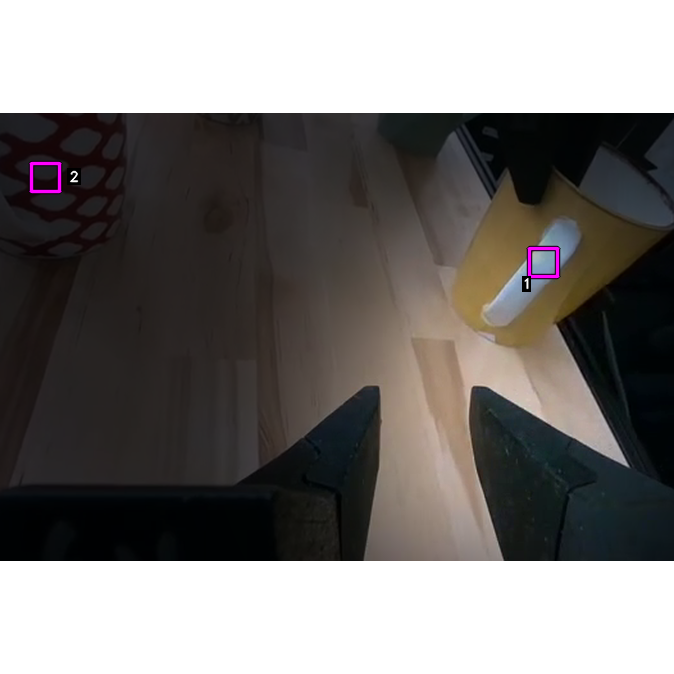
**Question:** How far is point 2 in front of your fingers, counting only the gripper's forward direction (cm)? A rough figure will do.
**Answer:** I'd say 8 centimeters.

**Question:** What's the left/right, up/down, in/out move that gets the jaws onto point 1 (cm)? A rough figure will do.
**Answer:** Travel 7 centimeters to the right, 2 centimeters up and 11 centimeters forward.

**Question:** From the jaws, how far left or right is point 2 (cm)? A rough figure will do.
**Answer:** Roughly 15 centimeters to the left.

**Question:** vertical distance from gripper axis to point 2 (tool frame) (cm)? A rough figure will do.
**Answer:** Looks like 6 centimeters up.

